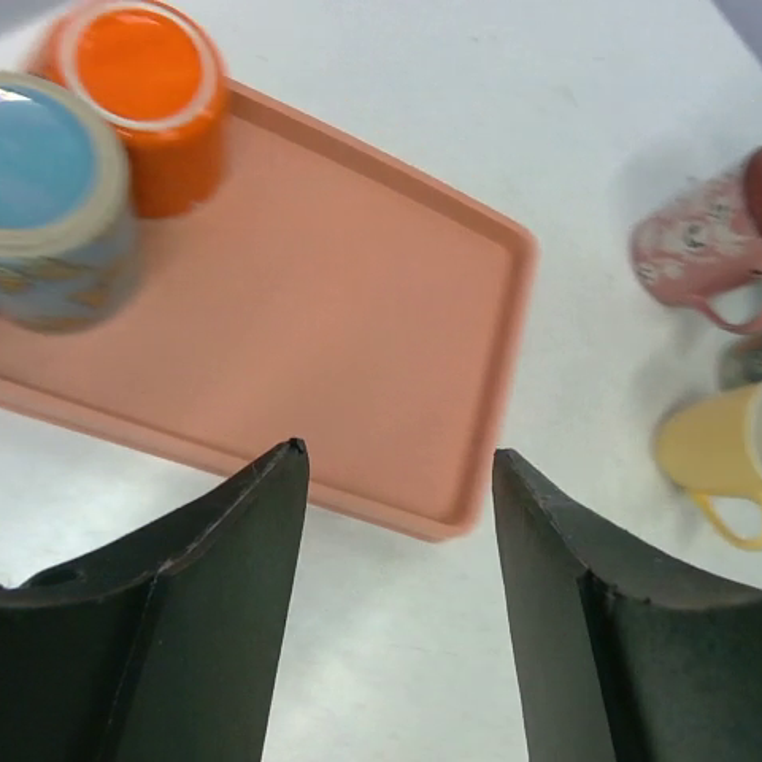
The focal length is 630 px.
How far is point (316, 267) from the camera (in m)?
0.41
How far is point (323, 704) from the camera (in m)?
0.38
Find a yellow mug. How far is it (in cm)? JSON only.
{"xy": [711, 451], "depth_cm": 42.9}
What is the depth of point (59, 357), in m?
0.35
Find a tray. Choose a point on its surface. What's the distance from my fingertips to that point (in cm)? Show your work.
Where the fingertips would meet: pixel (396, 460), depth ≈ 14.9 cm
Tray: pixel (334, 305), depth ≈ 41.1 cm
Ahead = object depth - fingertip depth = 41.1 - 14.9 = 26.2 cm
Right of the fingertips ≈ -5.0 cm
Down from the fingertips ≈ -7.1 cm
Straight-line distance = sqrt(ahead^2 + right^2 + down^2) = sqrt(26.2^2 + (-5.0)^2 + (-7.1)^2) = 27.6 cm
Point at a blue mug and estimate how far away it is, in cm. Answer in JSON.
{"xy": [19, 167], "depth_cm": 25.0}
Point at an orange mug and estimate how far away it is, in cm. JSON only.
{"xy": [140, 62], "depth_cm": 30.6}
